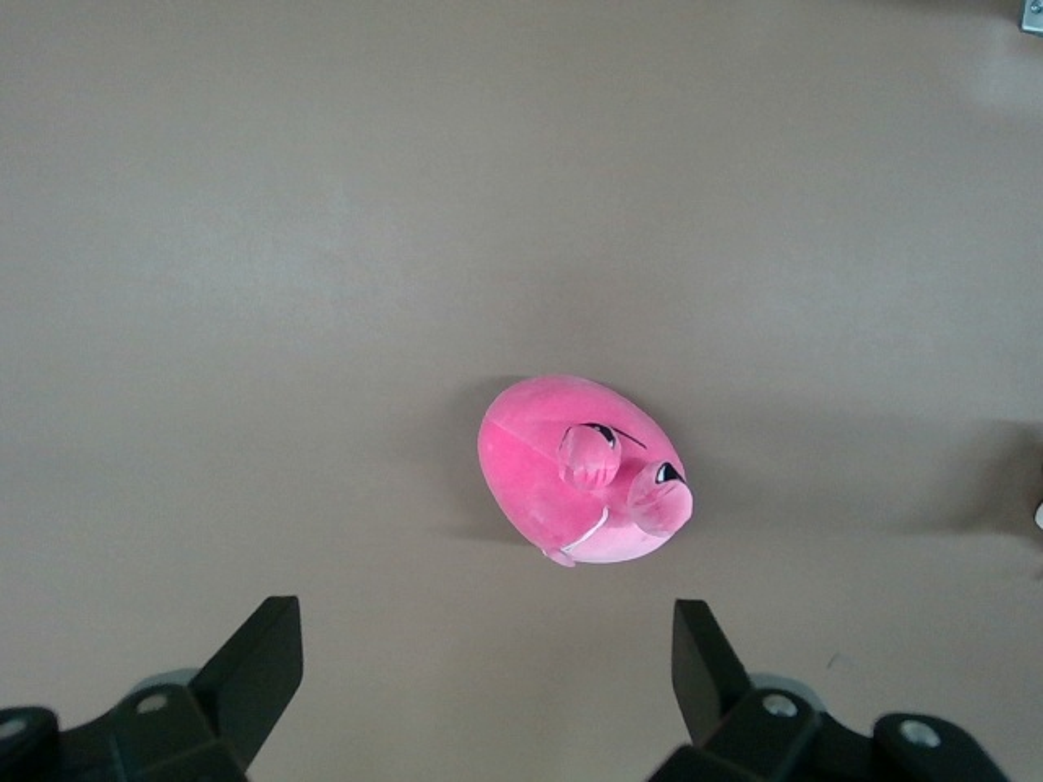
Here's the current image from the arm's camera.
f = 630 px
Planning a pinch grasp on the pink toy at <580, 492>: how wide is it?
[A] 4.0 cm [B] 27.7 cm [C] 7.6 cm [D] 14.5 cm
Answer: [D]
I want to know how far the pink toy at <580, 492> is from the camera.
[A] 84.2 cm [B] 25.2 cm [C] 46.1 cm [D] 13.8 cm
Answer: [C]
